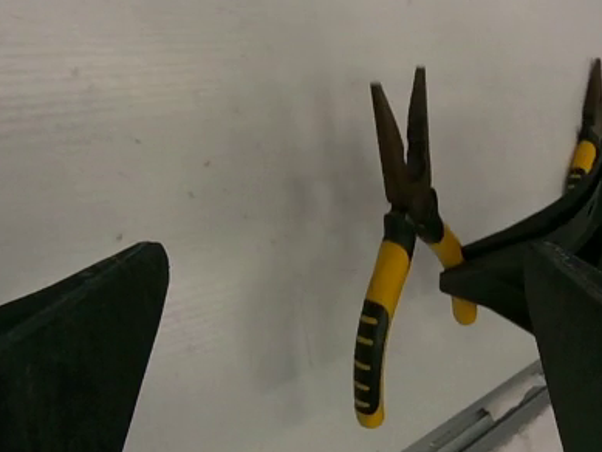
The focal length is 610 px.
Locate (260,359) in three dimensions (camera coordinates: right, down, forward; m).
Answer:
(-0.019, 0.064, 0.299)

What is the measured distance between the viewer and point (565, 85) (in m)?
0.469

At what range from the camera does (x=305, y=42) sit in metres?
0.307

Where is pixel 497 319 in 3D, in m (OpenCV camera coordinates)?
(0.139, 0.066, 0.418)

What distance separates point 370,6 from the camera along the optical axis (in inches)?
13.15

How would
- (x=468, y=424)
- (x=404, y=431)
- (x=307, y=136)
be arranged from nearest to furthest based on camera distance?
(x=307, y=136)
(x=404, y=431)
(x=468, y=424)

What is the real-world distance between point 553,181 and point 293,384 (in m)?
0.277

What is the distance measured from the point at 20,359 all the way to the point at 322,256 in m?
0.231

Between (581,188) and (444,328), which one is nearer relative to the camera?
(581,188)

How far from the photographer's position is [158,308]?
0.152 metres

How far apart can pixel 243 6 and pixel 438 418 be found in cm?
27.1

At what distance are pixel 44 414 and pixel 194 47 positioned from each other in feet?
0.659

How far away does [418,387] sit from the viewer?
0.368 meters

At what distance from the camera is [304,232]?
0.312 meters

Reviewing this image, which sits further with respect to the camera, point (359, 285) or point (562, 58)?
point (562, 58)

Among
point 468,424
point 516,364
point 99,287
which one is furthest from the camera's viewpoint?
point 516,364

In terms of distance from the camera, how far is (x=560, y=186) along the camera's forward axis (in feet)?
1.540

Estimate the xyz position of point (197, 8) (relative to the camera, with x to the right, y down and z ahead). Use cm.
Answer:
(-4.6, -9.7, 27.0)

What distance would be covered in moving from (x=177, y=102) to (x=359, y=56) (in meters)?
0.115

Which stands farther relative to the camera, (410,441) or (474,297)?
(410,441)

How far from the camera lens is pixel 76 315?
0.111 metres

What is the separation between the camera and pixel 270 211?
0.979 feet

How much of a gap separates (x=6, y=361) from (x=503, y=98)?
39.1 centimetres
